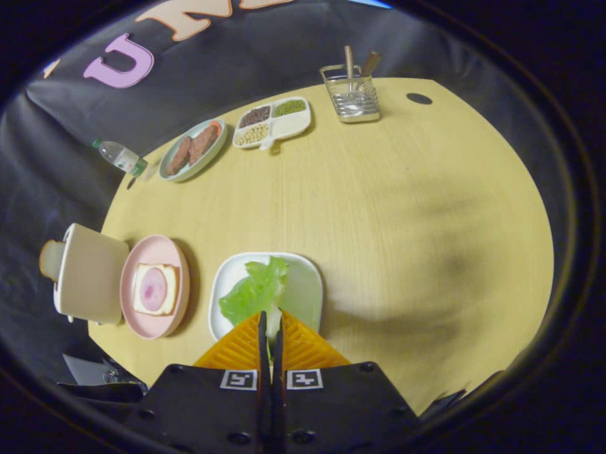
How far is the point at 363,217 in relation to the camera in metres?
0.255

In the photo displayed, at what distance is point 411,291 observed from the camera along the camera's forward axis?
20.0cm

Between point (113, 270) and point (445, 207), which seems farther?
point (113, 270)

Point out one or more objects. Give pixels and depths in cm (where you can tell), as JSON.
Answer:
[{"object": "table", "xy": [403, 208], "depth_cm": 24.4}, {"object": "toaster", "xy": [89, 274]}, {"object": "leafy greens", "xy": [255, 289]}, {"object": "pink plate", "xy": [143, 252], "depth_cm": 32.7}, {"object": "white tray", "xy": [308, 283], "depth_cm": 22.6}, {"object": "bread", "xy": [157, 289], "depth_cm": 26.9}]

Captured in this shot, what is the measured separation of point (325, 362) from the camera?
79 millimetres

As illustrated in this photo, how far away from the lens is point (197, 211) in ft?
1.138

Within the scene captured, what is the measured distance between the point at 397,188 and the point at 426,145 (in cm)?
12.5

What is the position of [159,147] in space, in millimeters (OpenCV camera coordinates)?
(-525, -356, 589)

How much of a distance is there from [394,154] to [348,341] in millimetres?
300

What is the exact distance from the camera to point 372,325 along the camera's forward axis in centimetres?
19.6

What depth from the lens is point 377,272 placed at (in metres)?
0.221

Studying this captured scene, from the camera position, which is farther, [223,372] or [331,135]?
[331,135]

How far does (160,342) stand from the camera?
0.820ft

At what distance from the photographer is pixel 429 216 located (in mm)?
229

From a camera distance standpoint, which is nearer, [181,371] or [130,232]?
[181,371]

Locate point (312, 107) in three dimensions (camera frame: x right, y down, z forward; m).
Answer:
(0.031, -0.301, 0.384)

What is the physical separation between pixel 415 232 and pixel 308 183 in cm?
16.7

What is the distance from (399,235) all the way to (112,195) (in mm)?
1109
